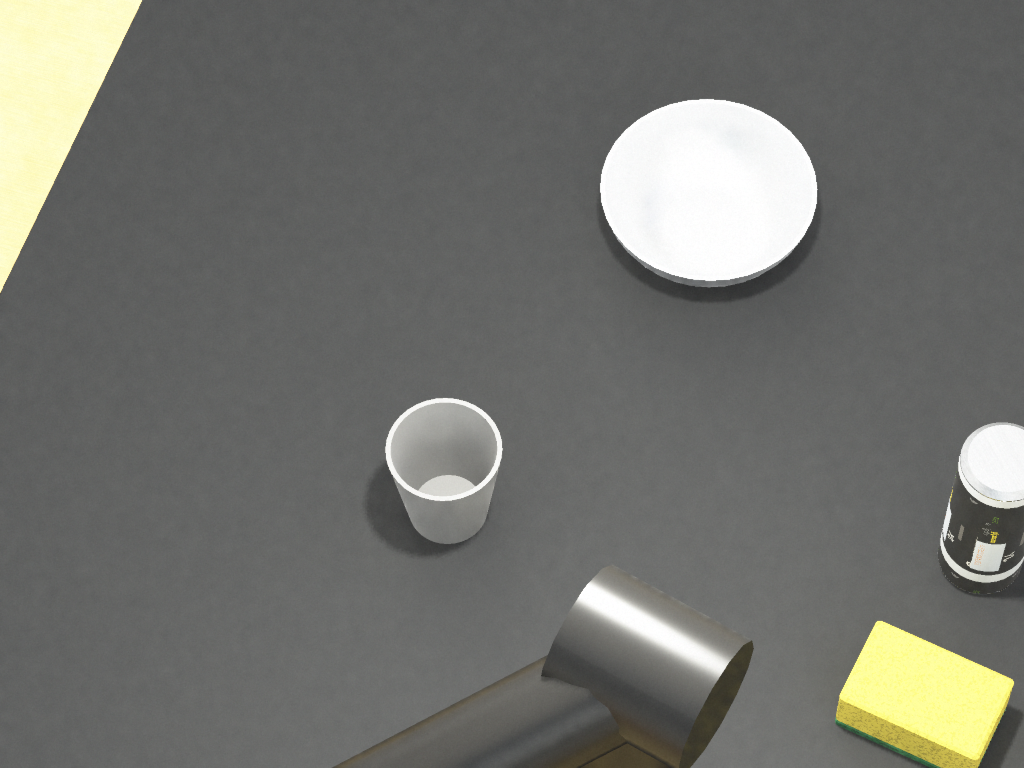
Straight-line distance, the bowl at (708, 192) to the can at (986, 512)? about 0.35 m
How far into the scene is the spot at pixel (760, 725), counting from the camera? about 1.86 m
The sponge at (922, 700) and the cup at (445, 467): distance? about 0.34 m
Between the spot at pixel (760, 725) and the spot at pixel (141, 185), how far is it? about 0.57 m
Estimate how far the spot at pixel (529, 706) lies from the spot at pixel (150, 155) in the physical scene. about 0.83 m
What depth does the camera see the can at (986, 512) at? about 1.81 m
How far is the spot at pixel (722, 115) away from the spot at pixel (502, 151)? about 0.15 m
